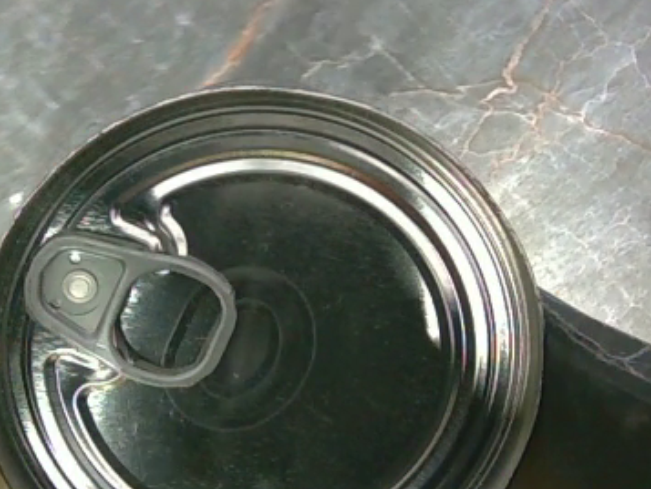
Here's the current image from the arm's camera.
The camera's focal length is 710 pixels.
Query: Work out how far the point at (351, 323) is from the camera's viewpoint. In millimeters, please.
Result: Roughly 112 mm
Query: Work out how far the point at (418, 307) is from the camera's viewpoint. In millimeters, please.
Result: Roughly 112 mm
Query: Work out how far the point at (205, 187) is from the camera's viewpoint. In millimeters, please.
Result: Roughly 108 mm
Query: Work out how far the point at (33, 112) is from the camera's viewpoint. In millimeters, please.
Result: Roughly 295 mm
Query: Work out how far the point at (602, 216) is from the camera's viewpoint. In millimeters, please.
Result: Roughly 288 mm
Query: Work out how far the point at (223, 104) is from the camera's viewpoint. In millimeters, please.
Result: Roughly 107 mm
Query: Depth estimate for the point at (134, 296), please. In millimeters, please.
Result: Roughly 109 mm
